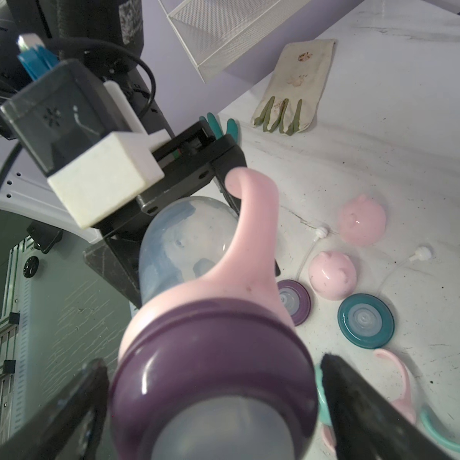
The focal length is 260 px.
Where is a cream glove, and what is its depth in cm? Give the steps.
Location: (298, 87)
Endpoints: (277, 129), (319, 39)
Size in the image = √((319 − 277)² + (129 − 39)²) = 99 px
Actual size ≈ 23.6 cm
Distance = focal length × actual size / size in the image = 260 × 23.6 / 99 = 62.0 cm
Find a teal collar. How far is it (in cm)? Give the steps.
Location: (365, 320)
Endpoints: (354, 344), (377, 298)
Size in the image = √((377 − 354)² + (344 − 298)²) = 51 px
Actual size ≈ 6.7 cm
Distance = focal length × actual size / size in the image = 260 × 6.7 / 51 = 34.2 cm
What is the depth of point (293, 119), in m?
0.556
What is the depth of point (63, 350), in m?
0.607
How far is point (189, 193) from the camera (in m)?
0.167
